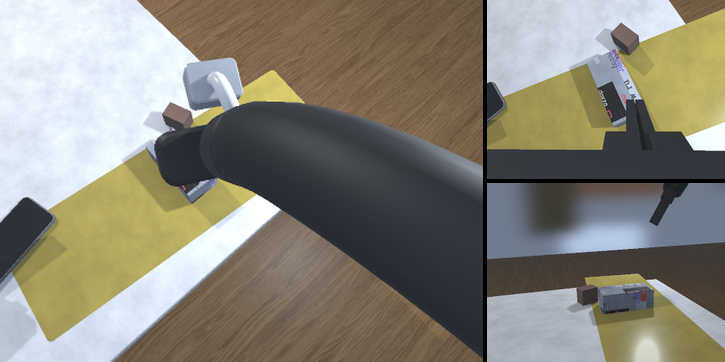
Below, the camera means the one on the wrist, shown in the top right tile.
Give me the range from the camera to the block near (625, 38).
Roughly 34.5 cm from the viewpoint.
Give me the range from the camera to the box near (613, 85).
Roughly 32.2 cm from the viewpoint.
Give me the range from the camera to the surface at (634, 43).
Roughly 35.2 cm from the viewpoint.
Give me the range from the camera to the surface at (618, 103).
Roughly 31.2 cm from the viewpoint.
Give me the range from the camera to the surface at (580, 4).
Roughly 43.7 cm from the viewpoint.
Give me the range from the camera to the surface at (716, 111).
Roughly 31.8 cm from the viewpoint.
